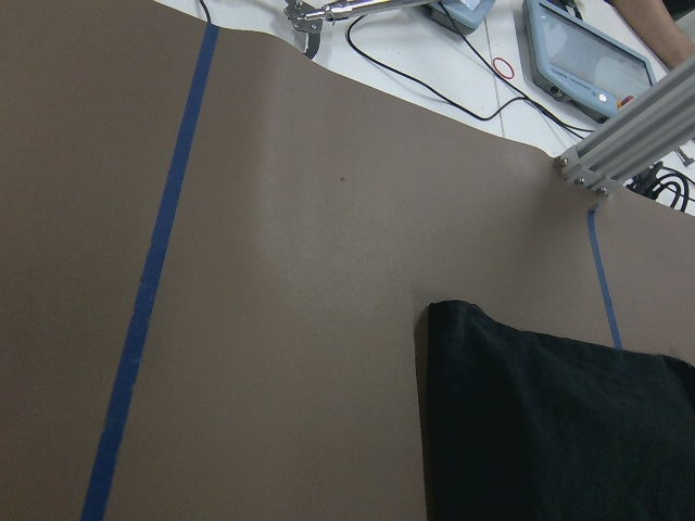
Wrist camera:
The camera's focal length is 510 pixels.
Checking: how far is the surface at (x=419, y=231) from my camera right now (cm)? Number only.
41.0

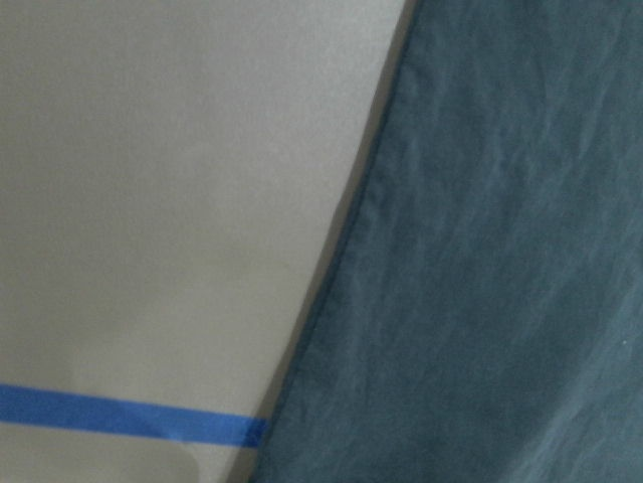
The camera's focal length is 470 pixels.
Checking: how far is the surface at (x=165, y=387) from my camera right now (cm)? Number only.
13.5

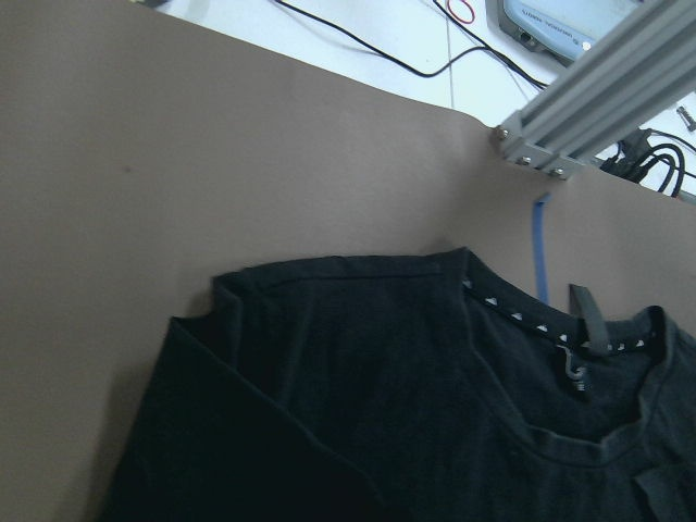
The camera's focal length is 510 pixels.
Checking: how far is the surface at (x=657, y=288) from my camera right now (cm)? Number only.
41.3

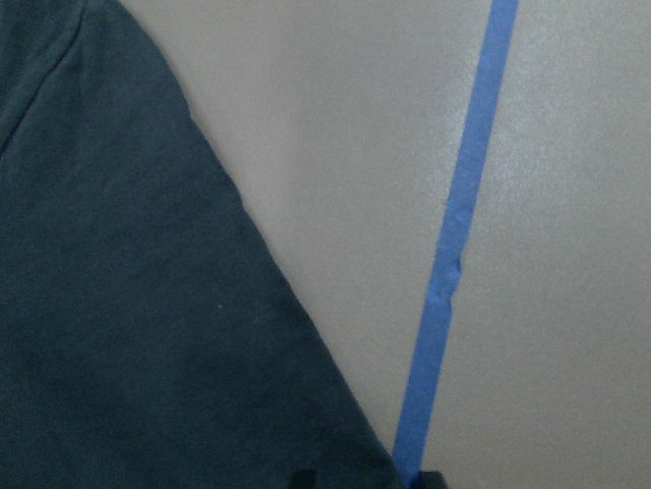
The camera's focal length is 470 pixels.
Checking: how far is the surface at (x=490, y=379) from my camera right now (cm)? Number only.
15.8

